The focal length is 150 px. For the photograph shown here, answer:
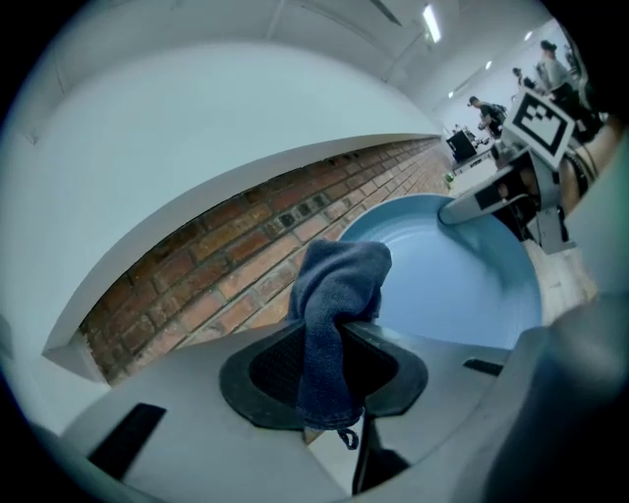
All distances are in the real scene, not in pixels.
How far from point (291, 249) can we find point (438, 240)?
33.3cm

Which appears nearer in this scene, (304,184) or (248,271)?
(248,271)

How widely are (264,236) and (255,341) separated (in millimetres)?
342

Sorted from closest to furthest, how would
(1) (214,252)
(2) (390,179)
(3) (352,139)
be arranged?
(1) (214,252) → (3) (352,139) → (2) (390,179)

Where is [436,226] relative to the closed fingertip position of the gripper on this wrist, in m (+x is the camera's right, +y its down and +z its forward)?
(0.148, -0.084, 0.051)

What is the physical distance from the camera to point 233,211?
362mm

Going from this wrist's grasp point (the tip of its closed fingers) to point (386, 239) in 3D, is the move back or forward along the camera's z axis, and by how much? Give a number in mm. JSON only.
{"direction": "forward", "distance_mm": 59}

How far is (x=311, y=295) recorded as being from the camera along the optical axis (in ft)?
0.369

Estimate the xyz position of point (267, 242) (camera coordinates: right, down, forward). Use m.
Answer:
(-0.130, -0.021, 0.381)

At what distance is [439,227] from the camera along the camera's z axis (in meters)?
0.159

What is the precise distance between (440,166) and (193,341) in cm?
253.1

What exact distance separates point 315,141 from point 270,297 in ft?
1.364

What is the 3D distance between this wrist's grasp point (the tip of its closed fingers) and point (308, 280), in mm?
34

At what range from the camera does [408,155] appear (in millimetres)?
962

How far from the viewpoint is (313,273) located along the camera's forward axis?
0.402 feet

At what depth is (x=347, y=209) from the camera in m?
0.520

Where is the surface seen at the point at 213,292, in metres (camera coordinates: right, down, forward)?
(-0.242, 0.100, 0.301)

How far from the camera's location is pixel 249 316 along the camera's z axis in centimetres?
31.8

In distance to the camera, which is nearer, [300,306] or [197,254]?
[300,306]

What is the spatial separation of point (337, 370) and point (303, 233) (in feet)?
1.205

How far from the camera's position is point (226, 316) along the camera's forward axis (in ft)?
0.978

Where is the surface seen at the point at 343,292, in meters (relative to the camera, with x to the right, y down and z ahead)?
(0.019, 0.031, 0.104)

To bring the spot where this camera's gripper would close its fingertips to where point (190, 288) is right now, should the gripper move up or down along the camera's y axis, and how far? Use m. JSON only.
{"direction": "down", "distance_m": 0.037}

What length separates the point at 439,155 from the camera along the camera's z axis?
1.619 metres

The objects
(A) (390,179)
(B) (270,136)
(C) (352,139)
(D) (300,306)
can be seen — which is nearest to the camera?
(D) (300,306)

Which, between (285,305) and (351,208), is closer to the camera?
(285,305)

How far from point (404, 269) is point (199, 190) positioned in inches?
13.53
